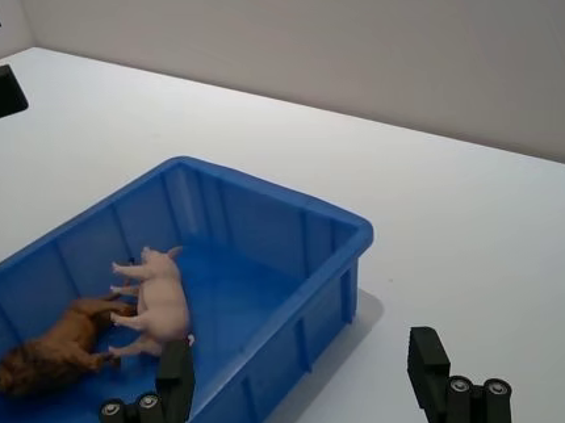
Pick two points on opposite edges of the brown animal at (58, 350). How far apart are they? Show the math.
Physical size: about 3.6 cm
Opposite edges: (45, 332), (81, 379)
Apparent size = sqrt((81 - 45)^2 + (379 - 332)^2) = 59 px
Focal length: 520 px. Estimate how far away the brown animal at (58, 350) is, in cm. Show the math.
Distance = focal length * physical size / apparent size = 520 * 3.6 / 59 = 31.7 cm
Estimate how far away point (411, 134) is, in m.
0.545
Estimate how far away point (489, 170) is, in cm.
47.9
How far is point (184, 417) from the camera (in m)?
0.153
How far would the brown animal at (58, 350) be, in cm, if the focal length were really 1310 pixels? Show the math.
Distance = focal length * physical size / apparent size = 1310 * 3.6 / 59 = 79.9 cm
